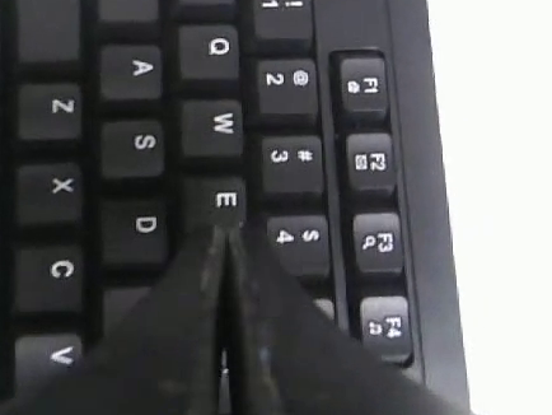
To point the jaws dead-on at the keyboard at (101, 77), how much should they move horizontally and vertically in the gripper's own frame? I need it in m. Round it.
0.03m to the left / 0.03m up
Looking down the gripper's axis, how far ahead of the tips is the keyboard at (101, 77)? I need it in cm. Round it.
about 4cm
